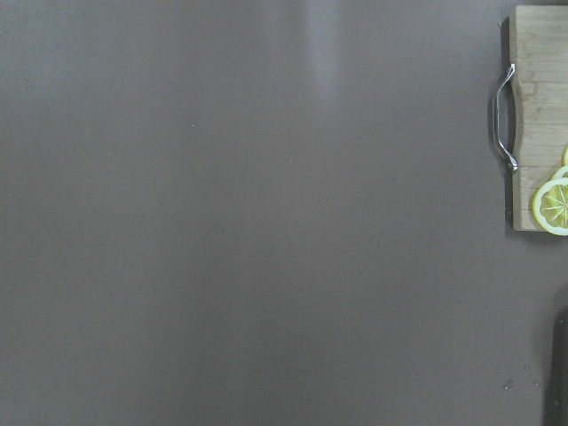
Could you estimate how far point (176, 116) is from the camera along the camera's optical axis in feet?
1.531

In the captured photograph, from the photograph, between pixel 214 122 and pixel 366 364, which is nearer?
pixel 366 364

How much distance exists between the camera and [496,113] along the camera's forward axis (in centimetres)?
43.9

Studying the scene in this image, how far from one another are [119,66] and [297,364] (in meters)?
0.390

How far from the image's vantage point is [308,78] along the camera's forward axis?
1.512 ft

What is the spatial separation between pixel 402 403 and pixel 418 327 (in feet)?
0.261

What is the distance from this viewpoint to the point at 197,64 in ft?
1.543

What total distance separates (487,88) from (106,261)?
1.503 feet

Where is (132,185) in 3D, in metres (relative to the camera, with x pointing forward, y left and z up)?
(0.463, 0.170, 0.033)

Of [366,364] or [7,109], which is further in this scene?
[7,109]

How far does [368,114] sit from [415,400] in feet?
1.001

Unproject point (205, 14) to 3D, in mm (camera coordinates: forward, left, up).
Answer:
(475, 91, 231)

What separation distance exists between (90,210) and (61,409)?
0.218 meters

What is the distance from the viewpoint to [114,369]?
446 millimetres

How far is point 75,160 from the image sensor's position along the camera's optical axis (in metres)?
0.470

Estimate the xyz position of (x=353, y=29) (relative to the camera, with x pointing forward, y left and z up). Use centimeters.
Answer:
(46.2, -7.7, 20.8)

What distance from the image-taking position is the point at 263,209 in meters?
0.451

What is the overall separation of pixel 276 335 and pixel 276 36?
331 mm

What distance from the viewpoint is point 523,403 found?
0.417 m

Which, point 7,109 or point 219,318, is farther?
point 7,109

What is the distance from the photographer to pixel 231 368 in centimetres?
43.9
